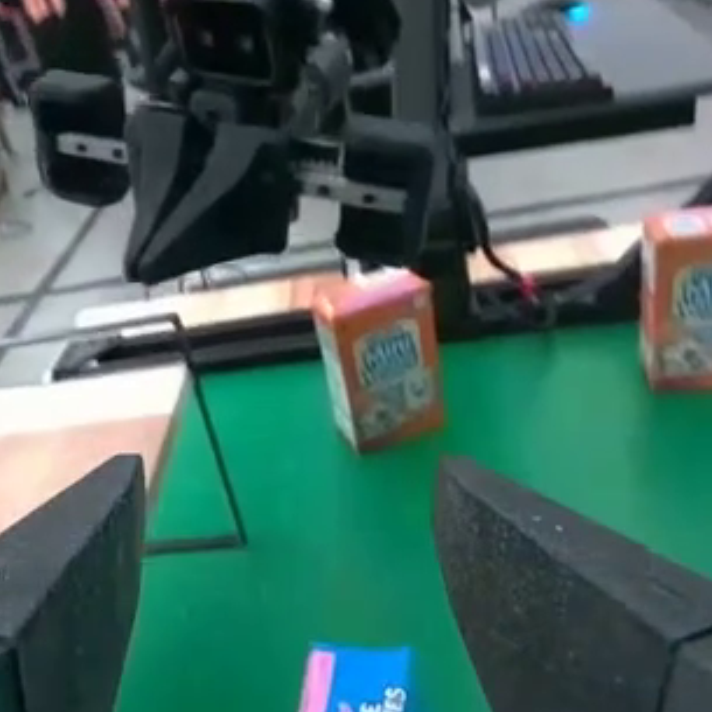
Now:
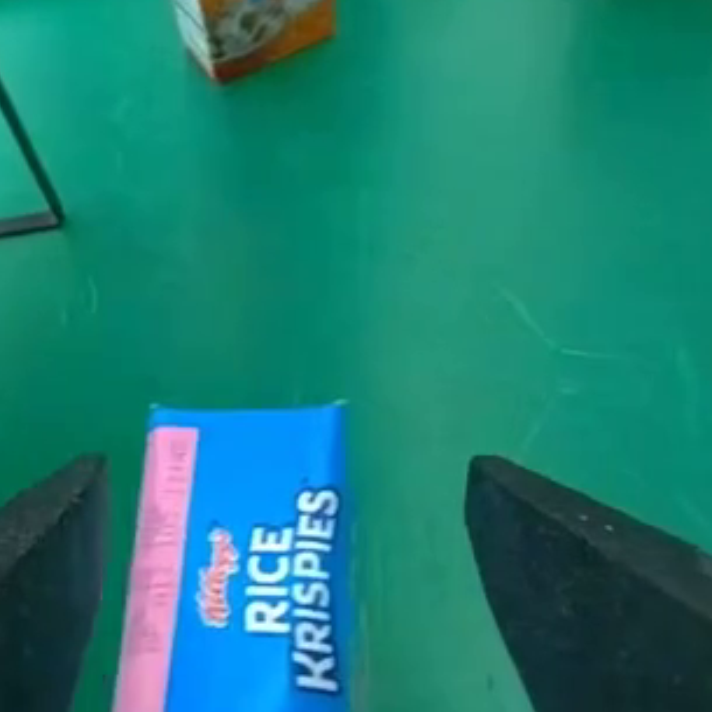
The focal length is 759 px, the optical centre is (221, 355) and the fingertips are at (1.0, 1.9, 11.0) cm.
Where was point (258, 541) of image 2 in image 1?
[363, 709]
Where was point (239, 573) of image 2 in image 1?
out of view
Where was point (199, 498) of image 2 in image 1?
[334, 688]
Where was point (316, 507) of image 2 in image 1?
[394, 695]
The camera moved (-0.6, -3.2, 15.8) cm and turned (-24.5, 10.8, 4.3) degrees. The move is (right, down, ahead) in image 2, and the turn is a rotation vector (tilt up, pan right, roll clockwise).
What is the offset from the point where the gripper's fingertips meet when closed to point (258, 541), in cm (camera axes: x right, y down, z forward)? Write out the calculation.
Match in image 1: (363, 709)
Lens distortion: small
Corrected for the turn = (363, 709) rotated by (24.5, -10.8, -4.3) degrees = (222, 353)
Disparity in y = 353 - 541 = -188 px
Pixels from centre = 353 - 355 = -2 px
Depth = (focal length * move down - pixels from centre * move ahead) / disparity = (759 * (-3.2) - (-2) * 15.8) / (-188) = (-2428.8 - (-31.6)) / (-188) = -2397.2 / (-188) = 12.8 cm
Right of the camera = (x - centre x) * depth / focal length = (258 - 221) * 12.8 / 759 = 0.6 cm
Down from the camera = (y - centre y) * depth / focal length = (541 - 355) * 12.8 / 759 = 3.1 cm
From the fingertips = (right, down, depth) - fingertips = (0.6, 3.1, 12.8) - (1.0, 1.9, 11.0) = (-0.4, 1.2, 1.8) cm
Would the fingertips close on that exact spot? no
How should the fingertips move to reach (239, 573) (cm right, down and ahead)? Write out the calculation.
Match in image 1: out of view, so can't triangulate
Depth by eye ≈ 12.8 cm
Right of the camera = (x - centre x) * depth / focal length = (239 - 221) * 12.8 / 759 = 0.3 cm
Down from the camera = (y - centre y) * depth / focal length = (573 - 355) * 12.8 / 759 = 3.7 cm
From the fingertips = (right, down, depth) - fingertips = (0.3, 3.7, 12.8) - (1.0, 1.9, 11.0) = (-0.7, 1.8, 1.8) cm
Would the fingertips close on that exact spot? no
